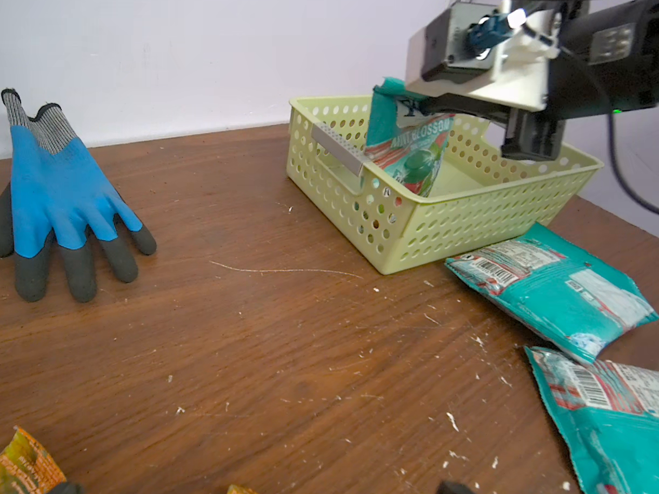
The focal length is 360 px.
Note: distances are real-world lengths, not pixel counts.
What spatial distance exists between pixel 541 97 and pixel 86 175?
374 mm

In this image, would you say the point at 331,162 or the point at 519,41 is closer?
the point at 519,41

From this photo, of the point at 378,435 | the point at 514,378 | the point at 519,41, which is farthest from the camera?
the point at 514,378

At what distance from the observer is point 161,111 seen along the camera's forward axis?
484 mm

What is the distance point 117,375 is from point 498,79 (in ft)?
1.009

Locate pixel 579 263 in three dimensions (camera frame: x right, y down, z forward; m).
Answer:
(0.245, 0.018, 0.429)

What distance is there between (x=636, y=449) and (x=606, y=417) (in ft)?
0.068

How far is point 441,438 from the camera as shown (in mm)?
252

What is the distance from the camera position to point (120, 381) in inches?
8.24

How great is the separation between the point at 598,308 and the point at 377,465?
25.4cm

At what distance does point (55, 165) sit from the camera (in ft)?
1.051

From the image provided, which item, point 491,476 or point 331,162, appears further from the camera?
point 331,162

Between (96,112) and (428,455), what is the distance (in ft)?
1.611

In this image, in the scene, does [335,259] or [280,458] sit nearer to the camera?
[280,458]

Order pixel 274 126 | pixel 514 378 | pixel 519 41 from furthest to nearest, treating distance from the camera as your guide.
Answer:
pixel 274 126, pixel 514 378, pixel 519 41

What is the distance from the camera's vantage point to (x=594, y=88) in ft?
0.893

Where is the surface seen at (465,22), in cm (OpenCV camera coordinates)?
(7.2, -11.6, 23.7)

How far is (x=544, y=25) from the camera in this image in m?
0.277

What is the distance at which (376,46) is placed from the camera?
27.27 inches

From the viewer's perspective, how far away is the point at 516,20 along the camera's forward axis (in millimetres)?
228

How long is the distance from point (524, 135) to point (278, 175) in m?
0.260

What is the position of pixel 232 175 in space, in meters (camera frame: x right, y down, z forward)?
(-0.121, -0.080, 0.439)

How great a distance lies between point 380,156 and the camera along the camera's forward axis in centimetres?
37.9
